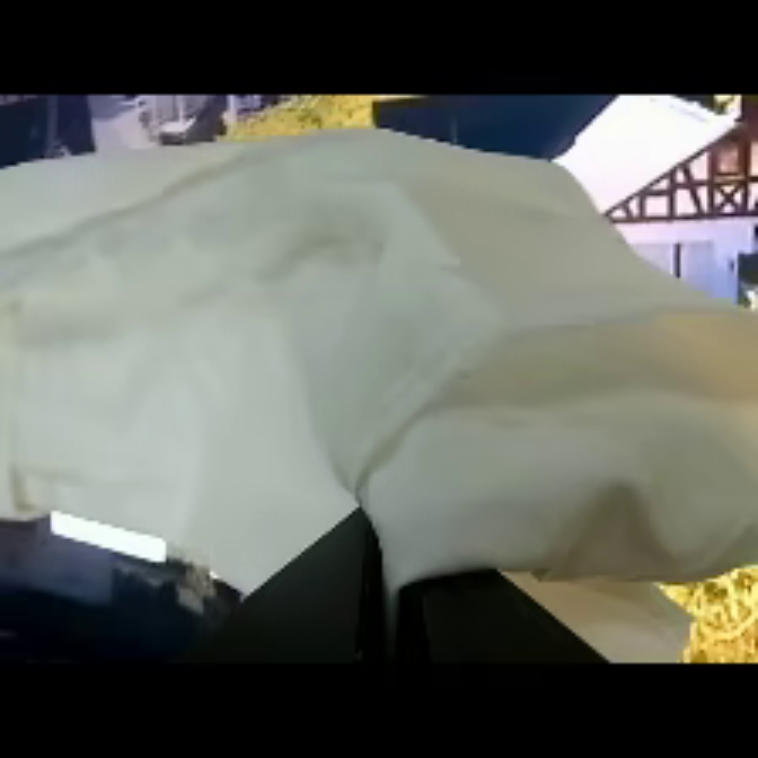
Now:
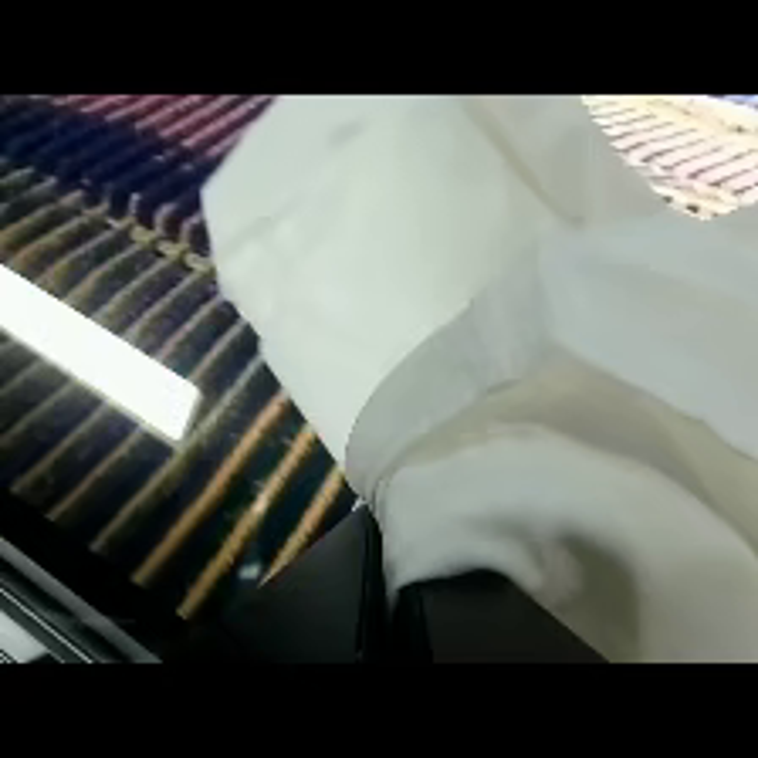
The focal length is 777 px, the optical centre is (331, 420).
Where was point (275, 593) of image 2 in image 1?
on the gripper
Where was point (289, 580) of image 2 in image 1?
on the gripper
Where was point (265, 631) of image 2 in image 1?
on the gripper
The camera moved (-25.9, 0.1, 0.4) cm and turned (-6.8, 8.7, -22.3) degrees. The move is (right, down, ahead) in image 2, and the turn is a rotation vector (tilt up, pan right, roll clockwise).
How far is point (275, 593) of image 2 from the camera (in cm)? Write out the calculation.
Match in image 1: it moves with the camera, so can't triangulate
Depth ≈ 12.4 cm
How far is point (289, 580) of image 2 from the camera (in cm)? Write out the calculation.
Match in image 1: it moves with the camera, so can't triangulate
Depth ≈ 12.8 cm
